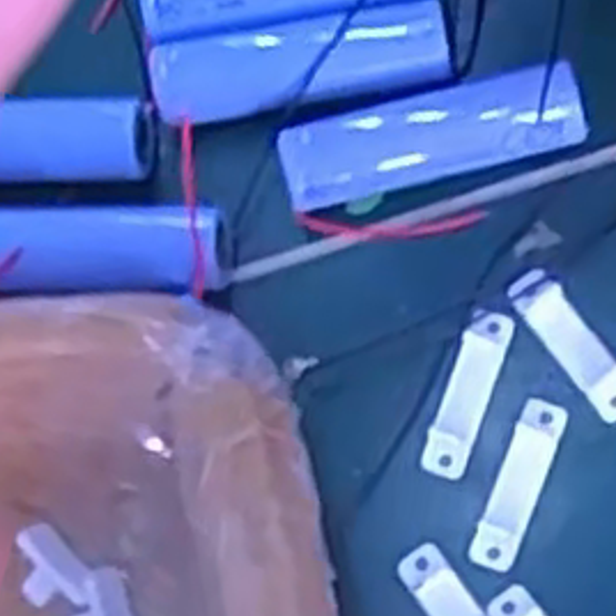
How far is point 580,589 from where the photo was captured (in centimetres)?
30.9

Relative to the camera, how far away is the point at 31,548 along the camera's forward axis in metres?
0.308

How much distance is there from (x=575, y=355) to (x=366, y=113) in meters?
0.071

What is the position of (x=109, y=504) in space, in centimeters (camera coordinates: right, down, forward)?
(-4.0, 4.0, 31.4)

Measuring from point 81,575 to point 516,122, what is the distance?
13.3cm

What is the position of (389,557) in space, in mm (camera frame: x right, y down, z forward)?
(17, 53, 317)

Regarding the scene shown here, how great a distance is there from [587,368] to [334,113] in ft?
0.262

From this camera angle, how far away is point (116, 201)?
0.339 metres

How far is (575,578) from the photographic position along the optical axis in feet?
1.017

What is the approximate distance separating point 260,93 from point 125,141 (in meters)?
0.032

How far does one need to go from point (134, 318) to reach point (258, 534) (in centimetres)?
4.9

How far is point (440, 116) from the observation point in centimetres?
33.4

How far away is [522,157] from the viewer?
1.085 feet

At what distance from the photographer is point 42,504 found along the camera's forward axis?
1.038 feet

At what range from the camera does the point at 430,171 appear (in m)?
0.333

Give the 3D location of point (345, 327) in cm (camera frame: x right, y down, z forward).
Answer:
(0.8, 0.4, 33.4)

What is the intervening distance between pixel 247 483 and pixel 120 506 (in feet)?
0.251

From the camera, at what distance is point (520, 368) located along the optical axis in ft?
1.063
